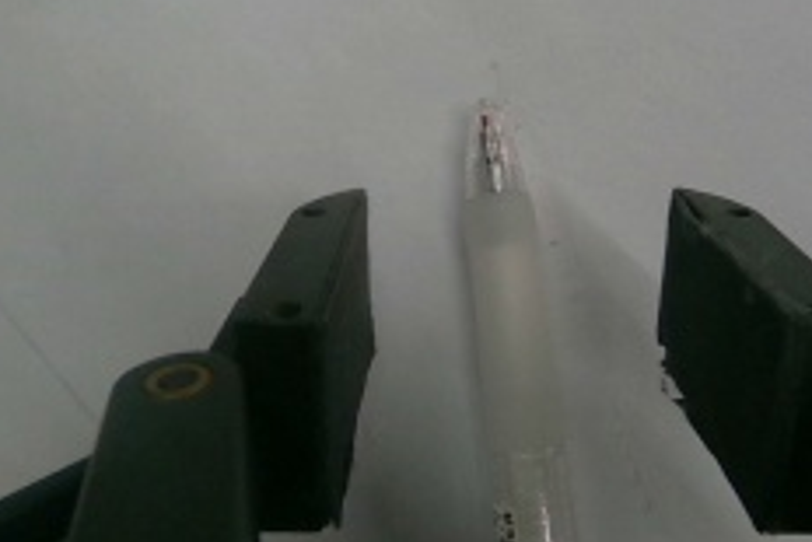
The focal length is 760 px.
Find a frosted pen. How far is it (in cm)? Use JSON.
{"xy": [519, 431], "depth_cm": 11.6}
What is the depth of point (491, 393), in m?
0.118
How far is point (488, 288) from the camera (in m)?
0.119
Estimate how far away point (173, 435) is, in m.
0.060
